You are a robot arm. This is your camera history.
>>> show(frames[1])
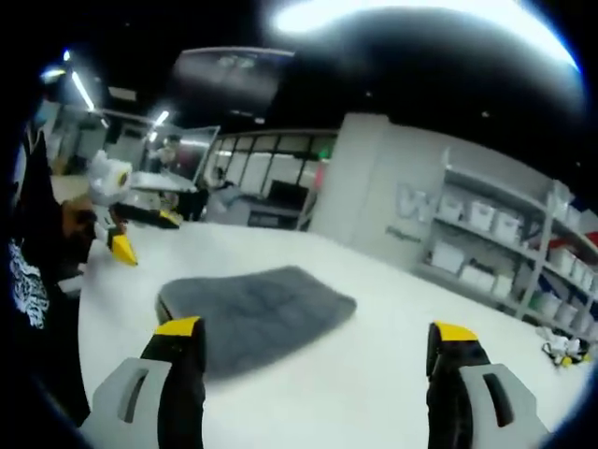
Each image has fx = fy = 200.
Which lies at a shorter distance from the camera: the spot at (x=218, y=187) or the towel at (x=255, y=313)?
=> towel at (x=255, y=313)
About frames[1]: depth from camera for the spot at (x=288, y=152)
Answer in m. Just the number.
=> 4.73
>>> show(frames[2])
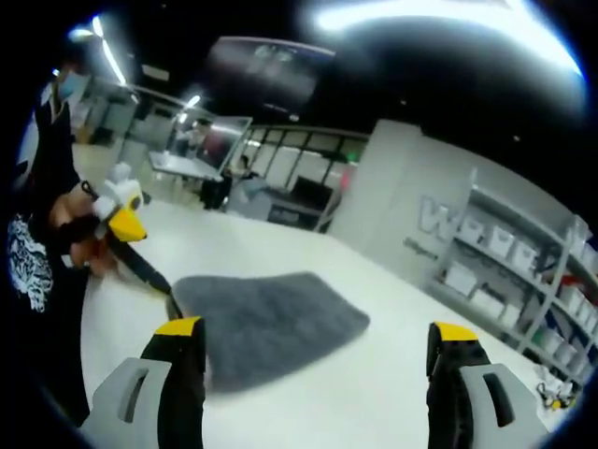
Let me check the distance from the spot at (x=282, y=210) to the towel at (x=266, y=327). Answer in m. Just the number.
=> 2.41
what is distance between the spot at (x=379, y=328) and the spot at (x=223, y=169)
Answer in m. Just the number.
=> 0.71
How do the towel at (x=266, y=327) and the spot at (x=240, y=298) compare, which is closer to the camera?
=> towel at (x=266, y=327)
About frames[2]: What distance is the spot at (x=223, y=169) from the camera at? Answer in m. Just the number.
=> 0.66
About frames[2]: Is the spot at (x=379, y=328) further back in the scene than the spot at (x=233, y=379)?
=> yes
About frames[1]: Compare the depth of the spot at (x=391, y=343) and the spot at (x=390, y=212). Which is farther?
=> spot at (x=390, y=212)
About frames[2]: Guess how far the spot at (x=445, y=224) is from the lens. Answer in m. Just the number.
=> 2.36
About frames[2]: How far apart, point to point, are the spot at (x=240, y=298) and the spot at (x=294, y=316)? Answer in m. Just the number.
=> 0.09
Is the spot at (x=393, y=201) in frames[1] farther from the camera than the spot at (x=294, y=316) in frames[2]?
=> yes
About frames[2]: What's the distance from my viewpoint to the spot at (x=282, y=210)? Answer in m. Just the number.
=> 2.60
